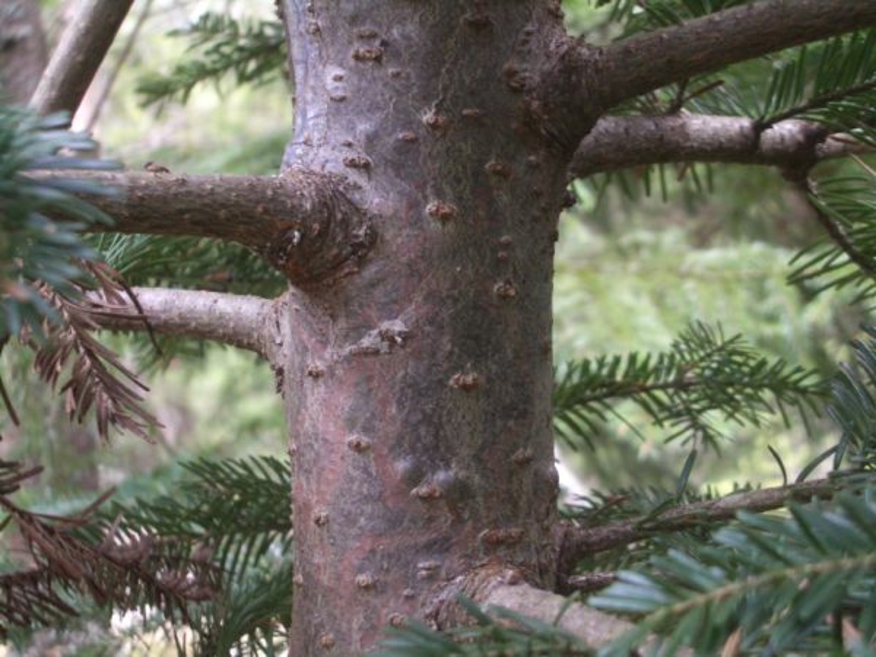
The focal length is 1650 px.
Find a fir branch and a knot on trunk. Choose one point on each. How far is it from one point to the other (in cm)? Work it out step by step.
Fir branch: at (686, 517), depth ~ 80.2 cm
Knot on trunk: at (319, 231), depth ~ 76.5 cm
Gap across the image ~ 22.3 cm
Depth gap = 80.2 - 76.5 = 3.7 cm
Total distance = sqrt(gap across the image**2 + depth gap**2) = sqrt(22.3**2 + 3.7**2) = 22.6 cm
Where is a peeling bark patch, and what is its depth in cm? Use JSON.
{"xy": [380, 340], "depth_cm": 78.8}
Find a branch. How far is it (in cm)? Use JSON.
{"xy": [244, 215], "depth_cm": 73.0}
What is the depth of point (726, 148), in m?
0.951
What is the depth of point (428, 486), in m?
0.781
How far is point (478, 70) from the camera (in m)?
0.802
